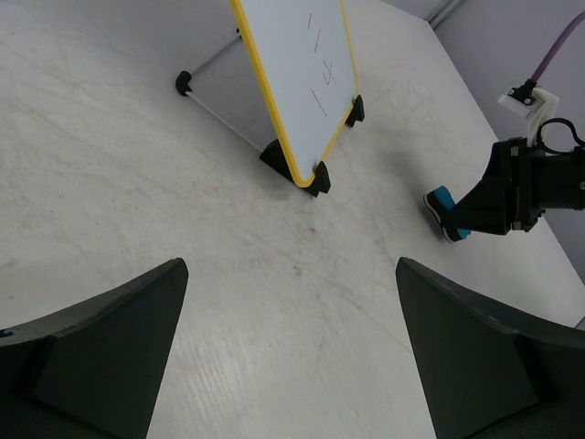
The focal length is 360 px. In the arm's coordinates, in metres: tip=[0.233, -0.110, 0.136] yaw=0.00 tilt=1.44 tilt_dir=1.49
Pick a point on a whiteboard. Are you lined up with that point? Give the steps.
Whiteboard: at (295, 38)
Spot straight below the gripper: (191, 333)
Offset right in the image ≈ 0.025 m
Offset up in the image ≈ 0.231 m
Image right, in the arm's axes = (cos(yaw), sin(yaw)) = (cos(0.00), sin(0.00)) = (1.000, 0.000)
Image up, in the arm's axes = (-sin(yaw), cos(yaw)) = (0.000, 1.000)
Move = offset right × image right + offset up × image up = 0.025 × (1.000, 0.000) + 0.231 × (0.000, 1.000) = (0.025, 0.231) m
Goal = tip + move = (0.233, -0.110) + (0.025, 0.231) = (0.258, 0.121) m
Length of the move = √(0.025² + 0.231²) = 0.232 m
Lined up (within 0.02 m)? 0.232 ≥ 0.02, so no
